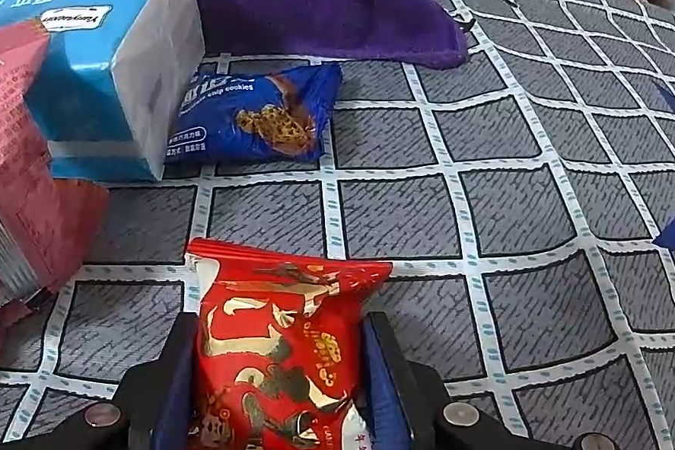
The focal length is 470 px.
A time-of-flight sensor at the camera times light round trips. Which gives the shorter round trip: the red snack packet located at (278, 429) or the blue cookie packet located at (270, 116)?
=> The red snack packet.
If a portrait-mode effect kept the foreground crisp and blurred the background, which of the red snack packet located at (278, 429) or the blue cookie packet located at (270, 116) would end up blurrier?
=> The blue cookie packet.
